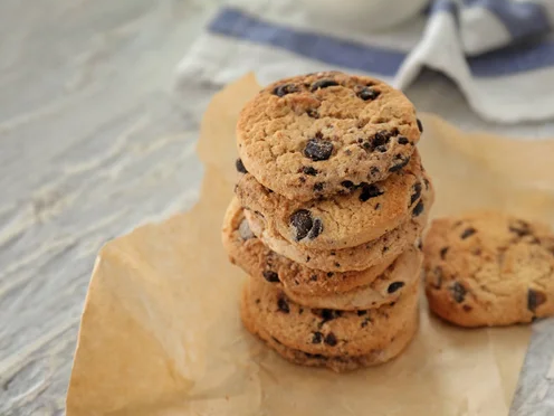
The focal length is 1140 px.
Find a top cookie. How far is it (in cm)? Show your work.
Pixel: (326, 134)
Edges: (239, 143), (420, 123)
Span in pixels = sqrt((420 - 239)^2 + (143 - 123)^2) = 182 px
Physical span: about 6.5 cm
Distance = focal length * physical span / span in pixels = 1140 * 6.5 / 182 = 40.7 cm
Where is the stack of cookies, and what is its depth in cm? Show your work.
Pixel: (328, 219)
Edges: (326, 74), (335, 369)
Span in pixels = sqrt((335 - 326)^2 + (369 - 74)^2) = 295 px
Physical span: about 10.7 cm
Distance = focal length * physical span / span in pixels = 1140 * 10.7 / 295 = 41.3 cm
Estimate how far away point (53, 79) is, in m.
0.594
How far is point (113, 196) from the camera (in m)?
0.516
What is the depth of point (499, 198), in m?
0.507
